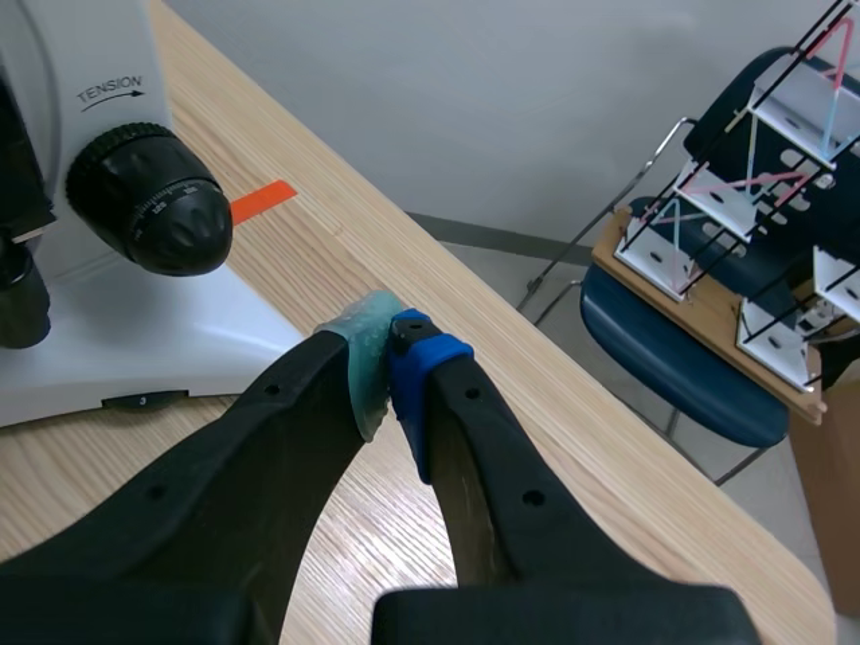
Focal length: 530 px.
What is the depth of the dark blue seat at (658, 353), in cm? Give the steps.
Physical size: about 42.4 cm
Opposite edges: (581, 296), (778, 442)
Size in the image = sqrt((778 - 581)^2 + (442 - 296)^2) = 245 px
Depth = focal length * physical size / size in the image = 530 * 42.4 / 245 = 91.7 cm
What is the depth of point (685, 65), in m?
1.113
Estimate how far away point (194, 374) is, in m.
0.291
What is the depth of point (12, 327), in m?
0.202
